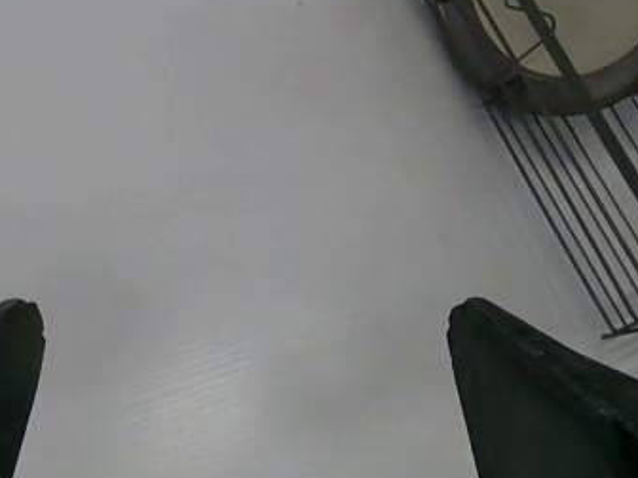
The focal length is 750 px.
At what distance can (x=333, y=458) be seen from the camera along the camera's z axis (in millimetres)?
420

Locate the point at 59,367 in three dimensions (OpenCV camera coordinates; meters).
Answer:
(-0.135, 0.067, 0.379)

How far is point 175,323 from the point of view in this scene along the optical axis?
0.414 meters

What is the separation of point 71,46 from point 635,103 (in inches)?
19.04

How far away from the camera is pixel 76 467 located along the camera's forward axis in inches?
14.28

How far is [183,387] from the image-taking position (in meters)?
0.401

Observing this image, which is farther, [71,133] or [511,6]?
[511,6]

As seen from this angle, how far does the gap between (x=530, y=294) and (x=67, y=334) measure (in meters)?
0.314

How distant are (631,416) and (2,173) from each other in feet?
1.279

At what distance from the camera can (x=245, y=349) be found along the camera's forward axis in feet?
1.394

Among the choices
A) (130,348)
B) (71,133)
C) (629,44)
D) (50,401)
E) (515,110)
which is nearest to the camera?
(50,401)

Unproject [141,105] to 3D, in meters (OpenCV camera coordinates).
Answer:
(-0.113, -0.085, 0.463)

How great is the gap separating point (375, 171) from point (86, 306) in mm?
220

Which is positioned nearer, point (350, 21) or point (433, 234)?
point (433, 234)

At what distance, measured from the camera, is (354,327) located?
460 mm

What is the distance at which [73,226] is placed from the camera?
41.2 centimetres

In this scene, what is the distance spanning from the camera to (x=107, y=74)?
46.3 centimetres

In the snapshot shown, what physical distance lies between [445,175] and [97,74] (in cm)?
25.1

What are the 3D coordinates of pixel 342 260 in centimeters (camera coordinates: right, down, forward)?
(1.4, 1.4, 47.6)

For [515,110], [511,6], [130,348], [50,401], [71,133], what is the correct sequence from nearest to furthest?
[50,401] → [130,348] → [71,133] → [511,6] → [515,110]

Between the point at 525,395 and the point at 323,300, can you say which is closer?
the point at 525,395

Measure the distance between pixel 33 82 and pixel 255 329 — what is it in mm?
201

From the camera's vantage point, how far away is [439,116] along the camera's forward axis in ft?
1.852
